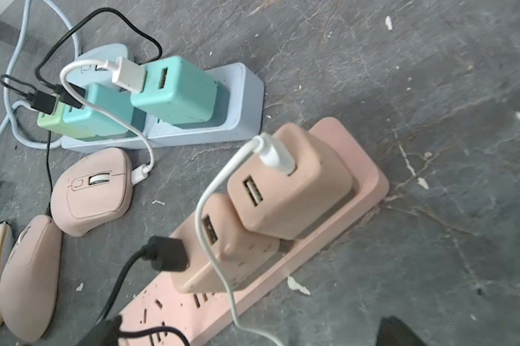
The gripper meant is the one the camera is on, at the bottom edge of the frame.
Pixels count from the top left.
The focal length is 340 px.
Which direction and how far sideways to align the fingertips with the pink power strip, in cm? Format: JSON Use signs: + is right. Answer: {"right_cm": -3.1}
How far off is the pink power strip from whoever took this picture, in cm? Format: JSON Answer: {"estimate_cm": 19.3}
